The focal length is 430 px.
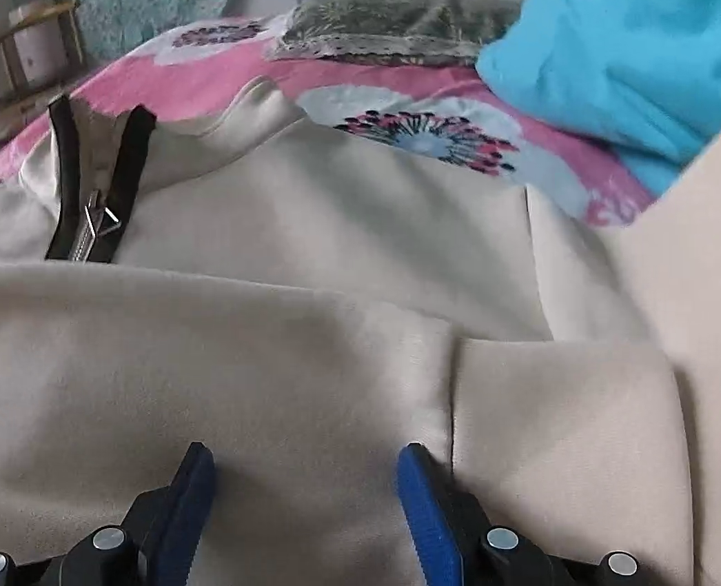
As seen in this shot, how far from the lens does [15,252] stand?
0.137m

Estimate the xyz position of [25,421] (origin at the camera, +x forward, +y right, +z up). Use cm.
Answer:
(8.3, -8.9, -3.2)

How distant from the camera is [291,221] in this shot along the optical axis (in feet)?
0.482

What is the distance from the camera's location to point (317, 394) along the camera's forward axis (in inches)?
4.10

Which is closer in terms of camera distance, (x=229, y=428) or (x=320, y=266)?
(x=229, y=428)

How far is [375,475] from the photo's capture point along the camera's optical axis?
96mm

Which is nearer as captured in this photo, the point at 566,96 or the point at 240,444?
the point at 240,444

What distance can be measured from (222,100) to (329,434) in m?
0.315

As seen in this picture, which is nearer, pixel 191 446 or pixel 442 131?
pixel 191 446

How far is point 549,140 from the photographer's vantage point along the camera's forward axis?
293 millimetres

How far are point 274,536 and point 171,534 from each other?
3.0cm

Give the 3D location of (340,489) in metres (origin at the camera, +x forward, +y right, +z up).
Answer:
(0.092, -0.004, -0.046)

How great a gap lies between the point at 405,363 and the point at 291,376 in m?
0.030

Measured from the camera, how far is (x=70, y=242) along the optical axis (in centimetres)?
14.1

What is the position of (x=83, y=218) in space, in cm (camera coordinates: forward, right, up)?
(14.5, -11.2, 3.5)

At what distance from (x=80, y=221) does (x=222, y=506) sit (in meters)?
0.131

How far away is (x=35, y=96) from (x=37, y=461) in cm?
149.5

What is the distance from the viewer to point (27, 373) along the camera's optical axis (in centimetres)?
9.2

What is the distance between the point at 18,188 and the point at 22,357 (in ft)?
0.448

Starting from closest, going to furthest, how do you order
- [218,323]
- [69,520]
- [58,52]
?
1. [69,520]
2. [218,323]
3. [58,52]

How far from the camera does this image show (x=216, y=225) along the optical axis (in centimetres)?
14.8

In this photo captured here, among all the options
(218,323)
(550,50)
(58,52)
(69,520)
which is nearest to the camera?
(69,520)

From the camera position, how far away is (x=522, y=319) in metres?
0.126
